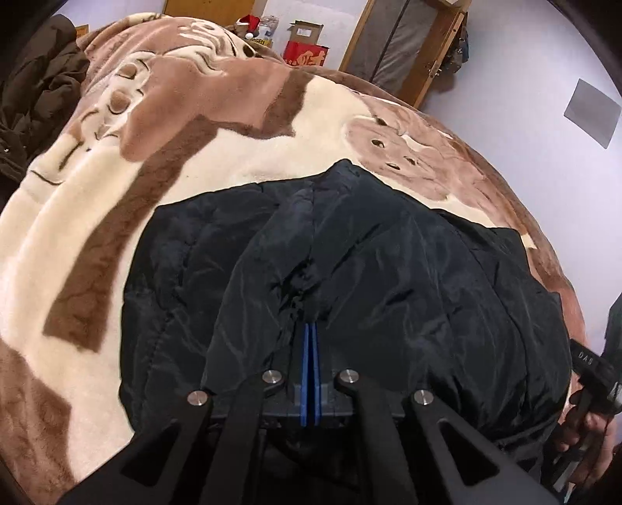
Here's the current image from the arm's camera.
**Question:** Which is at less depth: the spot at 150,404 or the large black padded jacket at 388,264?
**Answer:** When the spot at 150,404 and the large black padded jacket at 388,264 are compared by distance to the camera, the closer is the spot at 150,404.

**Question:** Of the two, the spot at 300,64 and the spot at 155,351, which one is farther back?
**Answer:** Of the spot at 300,64 and the spot at 155,351, the one farther from the camera is the spot at 300,64.

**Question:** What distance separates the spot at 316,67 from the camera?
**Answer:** The depth of the spot at 316,67 is 67.4 cm.

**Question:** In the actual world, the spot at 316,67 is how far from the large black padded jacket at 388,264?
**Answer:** distance from the spot at 316,67 to the large black padded jacket at 388,264 is roughly 93.2 cm

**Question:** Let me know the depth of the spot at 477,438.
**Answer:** The spot at 477,438 is at a depth of 4.1 cm.

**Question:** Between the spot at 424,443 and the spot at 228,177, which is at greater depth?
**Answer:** For the spot at 424,443 versus the spot at 228,177, the deeper object is the spot at 228,177.

